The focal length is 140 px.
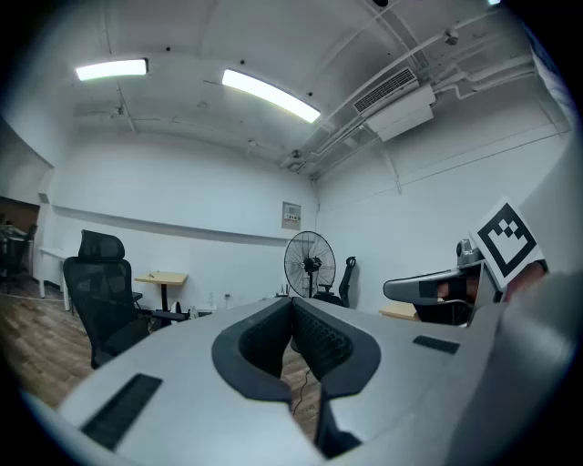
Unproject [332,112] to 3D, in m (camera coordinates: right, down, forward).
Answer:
(0.609, -1.701, 1.581)

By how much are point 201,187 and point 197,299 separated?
198.5cm

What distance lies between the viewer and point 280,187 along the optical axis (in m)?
2.981

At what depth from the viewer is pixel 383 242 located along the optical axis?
1962 millimetres

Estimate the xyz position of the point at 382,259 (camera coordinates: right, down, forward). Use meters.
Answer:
(1.450, 0.471, 1.929)

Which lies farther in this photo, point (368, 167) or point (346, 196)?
point (346, 196)

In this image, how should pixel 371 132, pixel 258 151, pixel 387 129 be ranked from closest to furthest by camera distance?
pixel 387 129
pixel 371 132
pixel 258 151

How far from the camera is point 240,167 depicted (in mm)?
2585

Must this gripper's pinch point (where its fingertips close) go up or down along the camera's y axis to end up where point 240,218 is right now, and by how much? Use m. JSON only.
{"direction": "up", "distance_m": 0.265}

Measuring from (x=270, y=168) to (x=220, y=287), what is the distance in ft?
8.603

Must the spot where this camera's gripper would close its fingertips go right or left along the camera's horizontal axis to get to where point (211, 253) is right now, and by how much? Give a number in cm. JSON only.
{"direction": "left", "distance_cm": 138.4}

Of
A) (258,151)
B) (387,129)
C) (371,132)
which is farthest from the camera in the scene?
(258,151)

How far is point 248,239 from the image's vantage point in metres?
2.549

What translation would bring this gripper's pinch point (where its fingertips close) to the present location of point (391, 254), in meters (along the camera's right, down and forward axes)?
(1.526, 0.317, 1.706)

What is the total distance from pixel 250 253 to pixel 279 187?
61.11 inches

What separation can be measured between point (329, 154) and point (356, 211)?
1405mm

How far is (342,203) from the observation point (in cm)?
277.7

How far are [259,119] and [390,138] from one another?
2.420 metres

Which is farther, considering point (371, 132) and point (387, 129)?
point (371, 132)

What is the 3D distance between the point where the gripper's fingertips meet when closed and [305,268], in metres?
1.585

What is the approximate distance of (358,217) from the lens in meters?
2.416

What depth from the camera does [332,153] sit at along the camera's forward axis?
2.731 meters

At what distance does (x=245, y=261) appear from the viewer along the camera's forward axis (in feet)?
8.135

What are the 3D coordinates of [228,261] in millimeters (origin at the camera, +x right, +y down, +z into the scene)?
(-1123, 568, 2326)

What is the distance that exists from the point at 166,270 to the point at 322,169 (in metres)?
3.838

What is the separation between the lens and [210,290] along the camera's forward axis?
2114mm

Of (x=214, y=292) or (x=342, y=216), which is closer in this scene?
(x=214, y=292)
